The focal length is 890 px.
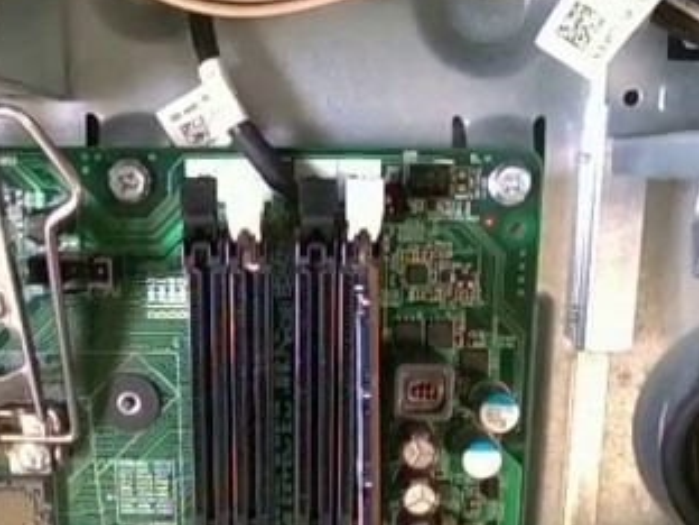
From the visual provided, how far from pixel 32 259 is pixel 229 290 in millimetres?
36

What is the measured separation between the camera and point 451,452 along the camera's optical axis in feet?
0.57

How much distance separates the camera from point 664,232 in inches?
7.42

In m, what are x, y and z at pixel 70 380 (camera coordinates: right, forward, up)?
(-0.054, 0.167, -0.023)

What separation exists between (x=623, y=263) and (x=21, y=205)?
118 millimetres

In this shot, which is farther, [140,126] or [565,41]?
[140,126]

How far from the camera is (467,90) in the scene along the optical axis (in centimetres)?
18.1

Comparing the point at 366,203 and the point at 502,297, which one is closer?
the point at 366,203

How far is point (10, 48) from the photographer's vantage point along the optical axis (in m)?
0.14

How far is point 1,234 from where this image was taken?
0.15m

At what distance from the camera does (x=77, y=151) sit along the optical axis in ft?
0.55

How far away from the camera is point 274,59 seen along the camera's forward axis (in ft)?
0.58

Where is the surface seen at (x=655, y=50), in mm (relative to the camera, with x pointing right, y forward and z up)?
(58, 175, 39)

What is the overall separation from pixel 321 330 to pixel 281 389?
14 millimetres

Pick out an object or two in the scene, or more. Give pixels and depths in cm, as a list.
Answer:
- ram (370, 456): 16.4 cm

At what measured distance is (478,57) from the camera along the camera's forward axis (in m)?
0.18
